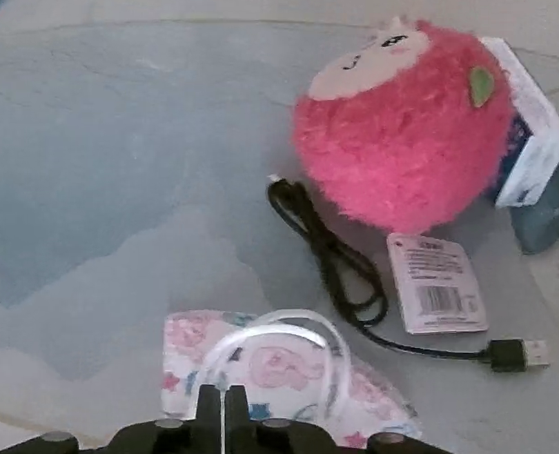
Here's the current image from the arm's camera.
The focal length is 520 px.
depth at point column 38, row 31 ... 36.4 centimeters
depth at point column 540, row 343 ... 20.0 centimeters
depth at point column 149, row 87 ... 30.7 centimeters
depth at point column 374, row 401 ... 19.0 centimeters
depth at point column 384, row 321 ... 21.1 centimeters
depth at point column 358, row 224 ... 24.0 centimeters
